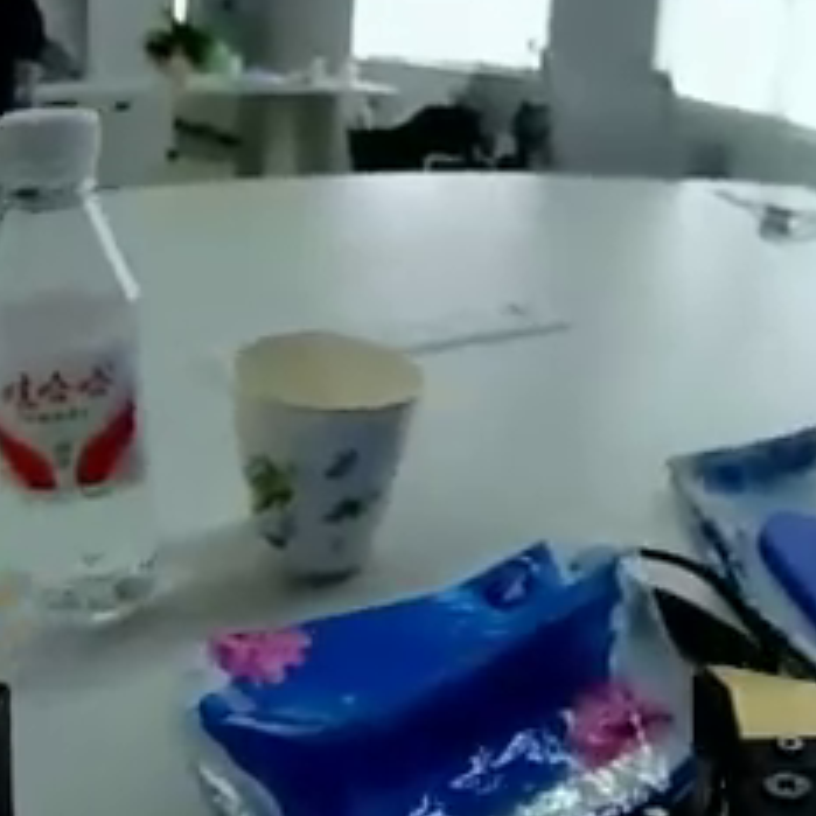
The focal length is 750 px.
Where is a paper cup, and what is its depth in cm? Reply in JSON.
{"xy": [330, 422], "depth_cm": 24.9}
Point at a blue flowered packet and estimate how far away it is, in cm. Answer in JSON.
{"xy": [408, 758], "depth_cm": 18.6}
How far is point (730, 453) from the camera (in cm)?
34.6
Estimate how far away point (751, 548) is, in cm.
29.9
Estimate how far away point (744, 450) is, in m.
0.34
